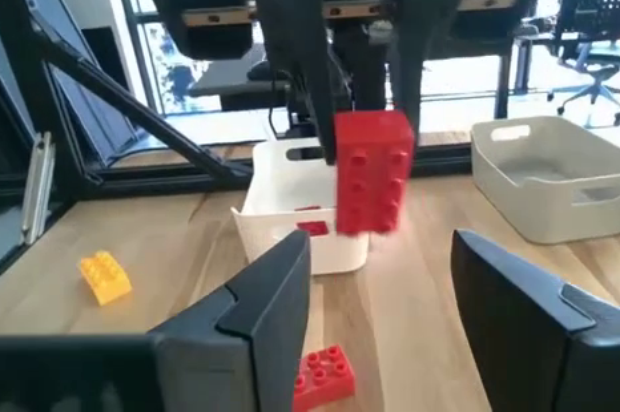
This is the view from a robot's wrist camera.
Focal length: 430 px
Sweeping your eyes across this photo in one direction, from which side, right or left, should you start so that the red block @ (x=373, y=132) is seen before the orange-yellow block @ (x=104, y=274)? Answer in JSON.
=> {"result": "right"}
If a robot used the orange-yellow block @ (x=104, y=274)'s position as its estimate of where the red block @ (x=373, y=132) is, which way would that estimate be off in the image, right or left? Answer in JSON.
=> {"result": "left"}
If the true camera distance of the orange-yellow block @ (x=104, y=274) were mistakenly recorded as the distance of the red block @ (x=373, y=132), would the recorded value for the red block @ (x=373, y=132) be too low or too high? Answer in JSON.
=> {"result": "too high"}
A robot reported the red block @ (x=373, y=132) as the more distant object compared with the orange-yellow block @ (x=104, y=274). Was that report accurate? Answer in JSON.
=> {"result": "no"}
